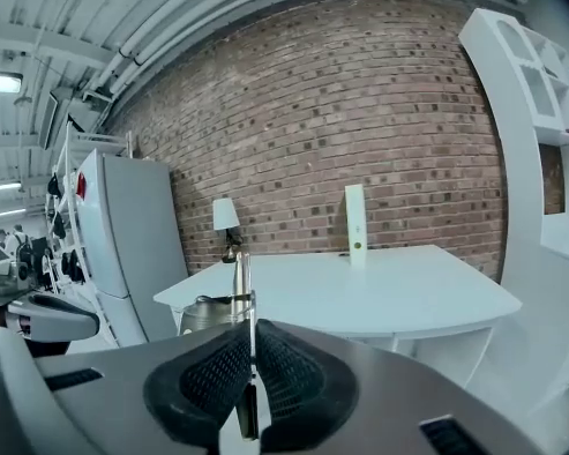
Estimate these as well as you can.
Input: Give the depth of the spot at pixel (270, 241) relative to the camera. Answer in cm.
Output: 104.0 cm
Input: Give the depth of the spot at pixel (390, 239) relative to the camera. Answer in cm.
Output: 86.3 cm
Input: Give the depth of the spot at pixel (207, 149) relative to the camera. Answer in cm.
Output: 106.0 cm
